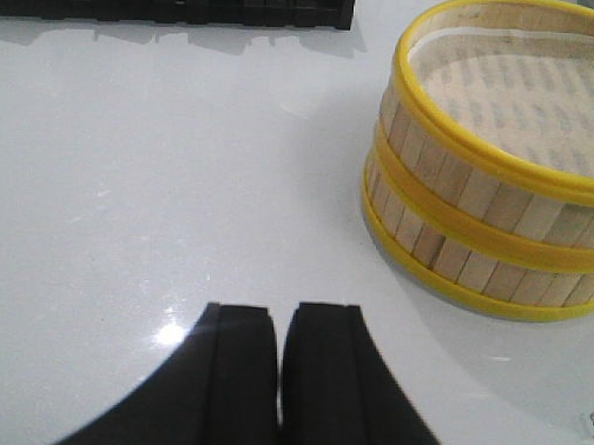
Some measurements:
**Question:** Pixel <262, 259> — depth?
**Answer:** Approximately 0.421 meters

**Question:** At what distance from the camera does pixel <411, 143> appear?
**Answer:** Approximately 0.375 meters

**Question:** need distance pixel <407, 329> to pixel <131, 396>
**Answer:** Approximately 0.330 meters

